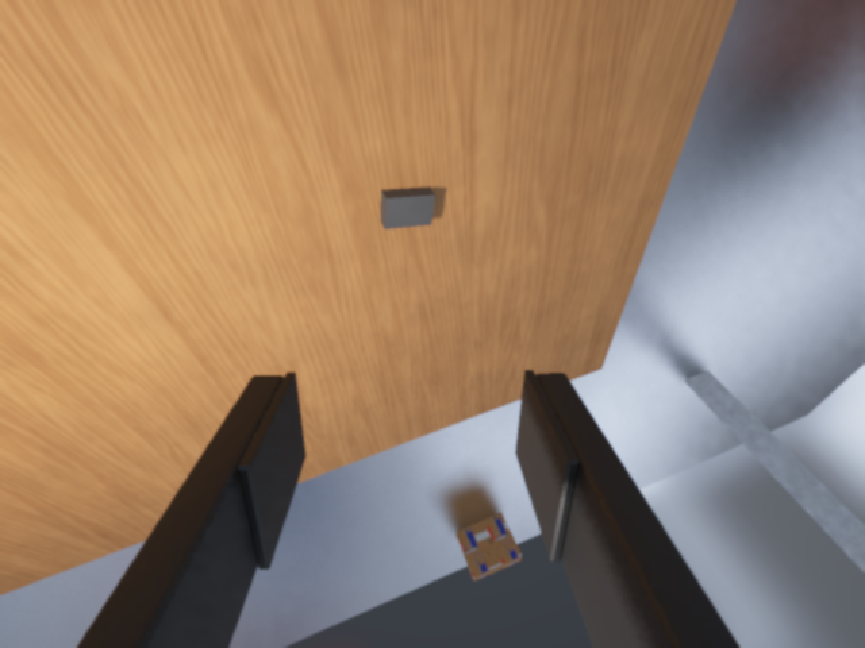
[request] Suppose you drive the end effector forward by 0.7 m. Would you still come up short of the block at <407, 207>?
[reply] No
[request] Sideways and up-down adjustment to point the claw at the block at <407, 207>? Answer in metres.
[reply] Left: 0.003 m / up: 0.003 m
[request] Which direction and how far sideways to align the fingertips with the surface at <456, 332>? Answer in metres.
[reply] Right: 0.051 m
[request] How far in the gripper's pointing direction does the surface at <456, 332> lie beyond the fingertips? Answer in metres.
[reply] 0.393 m
